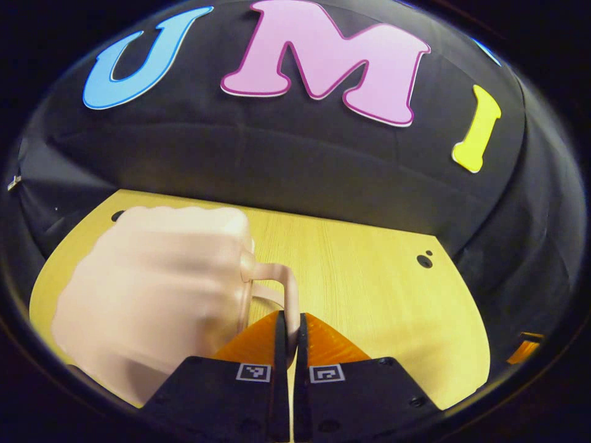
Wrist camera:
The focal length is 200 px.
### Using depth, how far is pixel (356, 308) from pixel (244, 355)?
0.318m

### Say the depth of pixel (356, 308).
0.336m

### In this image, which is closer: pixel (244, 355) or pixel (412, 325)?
pixel (244, 355)

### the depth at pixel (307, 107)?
0.299m

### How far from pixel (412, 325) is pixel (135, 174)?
0.808m

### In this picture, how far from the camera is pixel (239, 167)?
0.405m

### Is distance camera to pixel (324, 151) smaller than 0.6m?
yes

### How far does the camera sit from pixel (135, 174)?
0.410m

